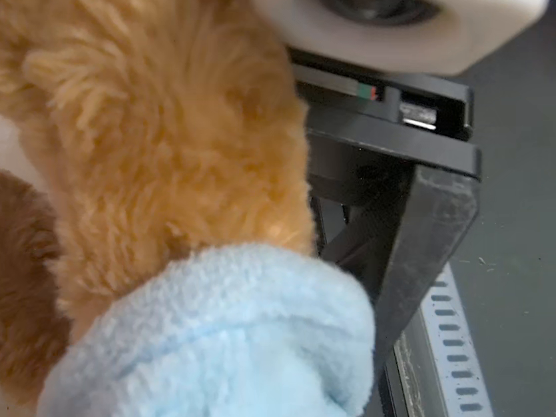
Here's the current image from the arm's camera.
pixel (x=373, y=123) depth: 12 cm
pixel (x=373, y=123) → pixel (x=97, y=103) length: 8 cm
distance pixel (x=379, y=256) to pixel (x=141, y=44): 8 cm
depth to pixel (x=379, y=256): 13 cm
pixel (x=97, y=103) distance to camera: 7 cm
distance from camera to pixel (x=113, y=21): 7 cm
